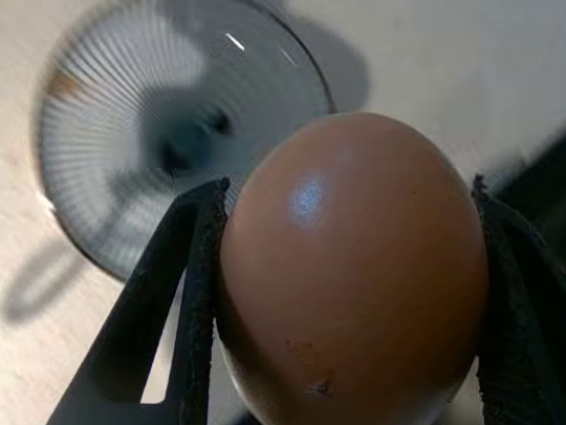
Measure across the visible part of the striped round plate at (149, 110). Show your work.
True span ≈ 17.2 cm
Endpoints: (44, 195), (274, 11)
Span in the image = √((274 - 44)² + (195 - 11)²) = 295 px
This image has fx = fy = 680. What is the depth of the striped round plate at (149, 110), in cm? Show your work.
Distance = focal length · true span / span in the image = 680 · 17.2 / 295 = 39.6 cm
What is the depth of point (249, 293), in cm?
11.3
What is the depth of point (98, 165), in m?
0.382
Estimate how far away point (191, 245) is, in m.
0.123
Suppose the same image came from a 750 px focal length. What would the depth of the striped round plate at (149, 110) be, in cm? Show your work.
Distance = focal length · true span / span in the image = 750 · 17.2 / 295 = 43.7 cm
